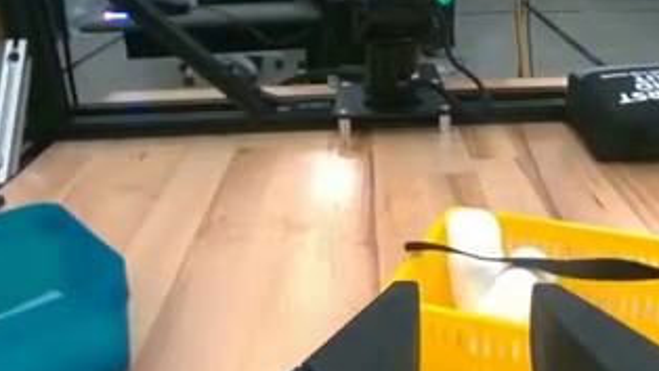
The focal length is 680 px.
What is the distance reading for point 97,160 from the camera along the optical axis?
697 mm

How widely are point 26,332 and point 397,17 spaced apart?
466mm

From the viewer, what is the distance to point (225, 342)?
409mm

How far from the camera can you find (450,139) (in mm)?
701

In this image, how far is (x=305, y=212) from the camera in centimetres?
55.8

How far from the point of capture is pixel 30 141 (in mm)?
738

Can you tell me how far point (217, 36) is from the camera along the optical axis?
1.047 m

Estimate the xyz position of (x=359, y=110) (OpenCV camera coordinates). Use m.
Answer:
(0.035, -0.080, 0.728)

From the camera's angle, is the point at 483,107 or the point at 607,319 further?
the point at 483,107

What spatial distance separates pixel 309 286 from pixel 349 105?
317mm

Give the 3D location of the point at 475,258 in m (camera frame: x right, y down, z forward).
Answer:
(0.080, 0.040, 0.362)

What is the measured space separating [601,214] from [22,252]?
0.407m

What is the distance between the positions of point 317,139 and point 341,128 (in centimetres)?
2.7

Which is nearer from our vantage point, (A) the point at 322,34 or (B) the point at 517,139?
(B) the point at 517,139

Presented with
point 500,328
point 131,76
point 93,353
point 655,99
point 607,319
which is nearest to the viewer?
point 607,319

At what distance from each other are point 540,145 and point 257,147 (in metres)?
0.286

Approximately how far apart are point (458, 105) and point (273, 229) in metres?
0.296

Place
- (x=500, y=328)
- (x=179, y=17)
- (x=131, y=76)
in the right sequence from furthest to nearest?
(x=179, y=17) > (x=131, y=76) > (x=500, y=328)

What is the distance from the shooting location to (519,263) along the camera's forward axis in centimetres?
35.9

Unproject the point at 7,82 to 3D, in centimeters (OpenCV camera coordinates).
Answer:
(-30.1, -9.8, 69.2)

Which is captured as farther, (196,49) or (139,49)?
(139,49)

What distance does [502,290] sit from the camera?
347mm

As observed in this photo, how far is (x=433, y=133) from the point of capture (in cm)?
71.8
